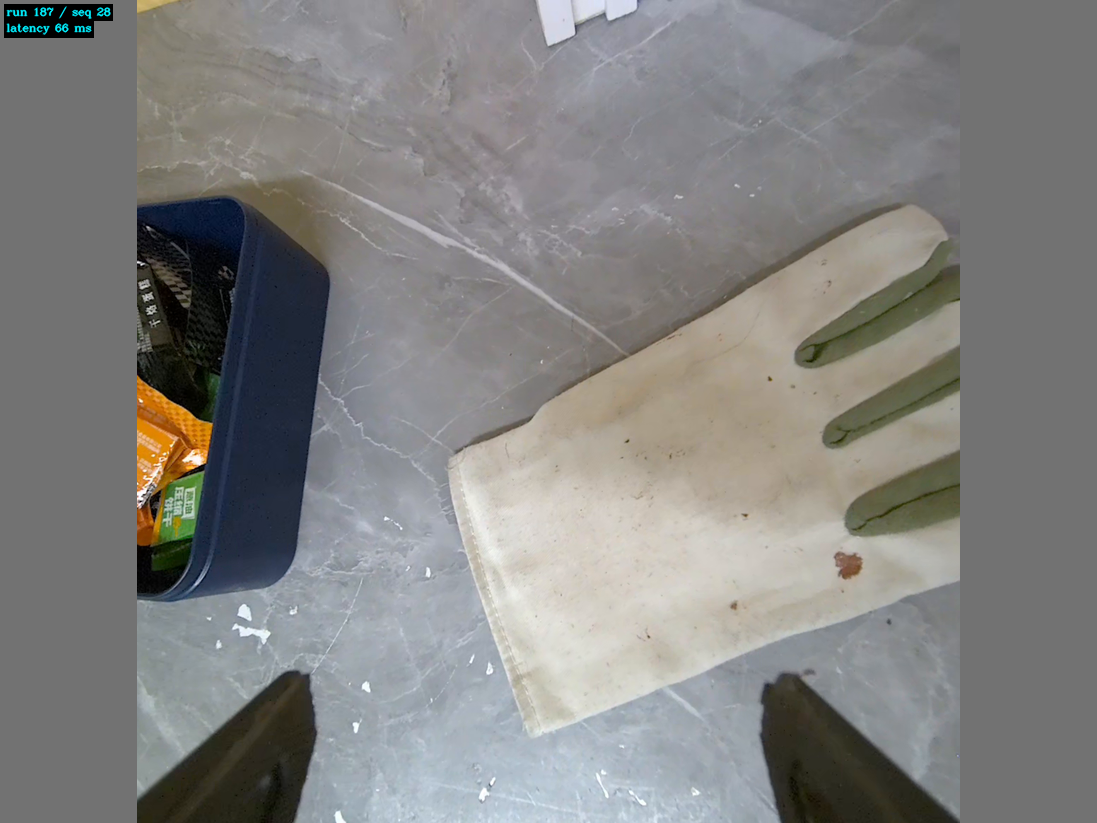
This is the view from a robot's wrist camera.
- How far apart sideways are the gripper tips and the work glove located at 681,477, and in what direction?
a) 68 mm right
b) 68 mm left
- a) 68 mm right
